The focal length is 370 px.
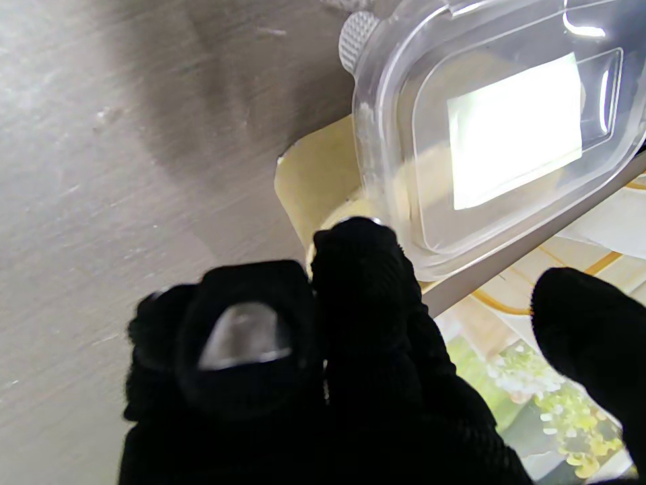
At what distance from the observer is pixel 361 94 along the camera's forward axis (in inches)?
5.22

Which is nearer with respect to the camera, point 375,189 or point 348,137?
point 375,189

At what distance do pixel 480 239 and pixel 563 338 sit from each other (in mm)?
98

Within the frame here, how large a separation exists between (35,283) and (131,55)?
4.24 inches

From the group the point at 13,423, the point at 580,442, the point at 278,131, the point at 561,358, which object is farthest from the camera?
the point at 580,442

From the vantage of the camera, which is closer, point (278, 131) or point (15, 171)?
point (15, 171)

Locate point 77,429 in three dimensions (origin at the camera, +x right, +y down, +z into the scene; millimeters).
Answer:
(-160, 121, 248)

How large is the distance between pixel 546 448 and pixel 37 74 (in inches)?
17.03

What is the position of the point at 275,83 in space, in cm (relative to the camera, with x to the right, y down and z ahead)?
(-2.0, -6.7, 15.6)

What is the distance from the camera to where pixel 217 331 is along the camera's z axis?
0.073 metres

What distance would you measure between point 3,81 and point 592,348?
184 mm

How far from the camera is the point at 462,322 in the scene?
43.8cm

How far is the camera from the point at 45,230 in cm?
15.1

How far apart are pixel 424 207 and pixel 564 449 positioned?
1.015ft

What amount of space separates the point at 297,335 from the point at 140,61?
0.365 ft

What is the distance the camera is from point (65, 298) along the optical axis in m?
0.178

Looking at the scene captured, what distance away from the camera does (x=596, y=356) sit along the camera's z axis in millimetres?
90

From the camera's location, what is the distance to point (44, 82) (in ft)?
0.388

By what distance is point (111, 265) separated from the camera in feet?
0.583

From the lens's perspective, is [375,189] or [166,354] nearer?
[166,354]

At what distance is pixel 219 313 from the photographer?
7.5 cm

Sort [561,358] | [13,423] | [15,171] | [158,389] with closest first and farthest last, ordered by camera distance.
1. [158,389]
2. [561,358]
3. [15,171]
4. [13,423]

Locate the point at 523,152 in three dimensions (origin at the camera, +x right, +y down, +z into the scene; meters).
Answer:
(0.096, -0.043, 0.170)
